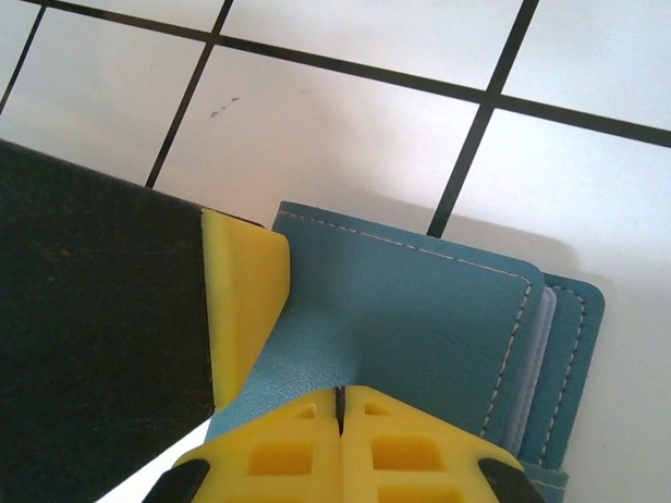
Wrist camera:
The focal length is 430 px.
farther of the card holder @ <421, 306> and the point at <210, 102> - The point at <210, 102>.
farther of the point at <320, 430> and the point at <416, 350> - The point at <416, 350>.
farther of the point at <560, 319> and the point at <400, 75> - The point at <400, 75>.
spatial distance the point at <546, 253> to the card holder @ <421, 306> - 3.4 cm.
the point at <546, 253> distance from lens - 10.4 cm.
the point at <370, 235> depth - 10.6 cm.
